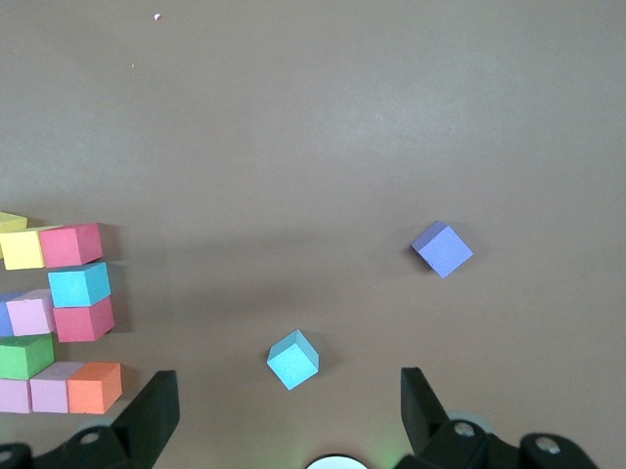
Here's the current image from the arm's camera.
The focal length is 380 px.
Input: Before grasping, the arm should get the pink block located at (72,244) into the image centre. Should the camera yaw left or right?
Output: left
Input: If someone who confuses left with right were asked to point at the object on the left here, which would they point at, the pink block located at (72,244) or the cyan cube located at (294,359)?
Output: the cyan cube
